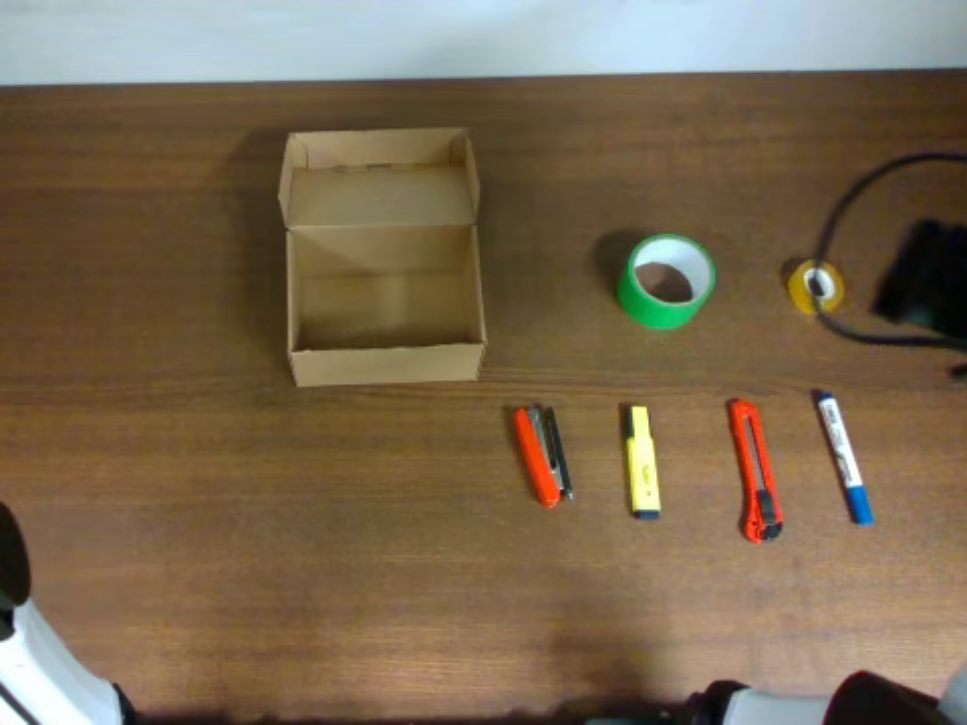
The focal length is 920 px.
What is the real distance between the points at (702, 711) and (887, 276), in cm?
35.3
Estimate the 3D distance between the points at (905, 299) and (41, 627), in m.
0.586
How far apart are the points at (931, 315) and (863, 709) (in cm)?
24.5
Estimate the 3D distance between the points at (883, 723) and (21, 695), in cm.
48.6
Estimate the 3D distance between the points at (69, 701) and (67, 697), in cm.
0.4
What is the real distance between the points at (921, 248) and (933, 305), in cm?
4.1
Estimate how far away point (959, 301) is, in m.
0.555
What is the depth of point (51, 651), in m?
0.602
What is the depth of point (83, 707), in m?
0.635
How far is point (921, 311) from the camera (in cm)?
56.1
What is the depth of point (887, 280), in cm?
58.4
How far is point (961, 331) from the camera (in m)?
0.559
